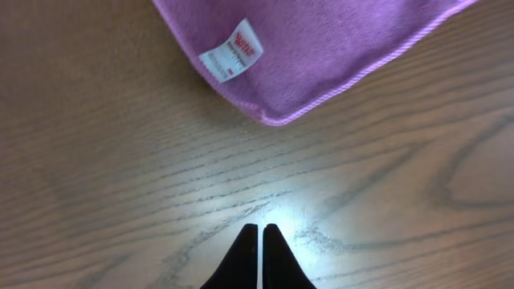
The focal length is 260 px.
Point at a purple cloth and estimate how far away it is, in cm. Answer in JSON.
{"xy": [331, 39], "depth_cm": 15.4}
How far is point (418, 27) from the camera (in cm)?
14.2
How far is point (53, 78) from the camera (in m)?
0.153
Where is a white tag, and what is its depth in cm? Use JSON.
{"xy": [229, 59], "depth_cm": 15.1}
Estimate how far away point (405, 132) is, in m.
0.172
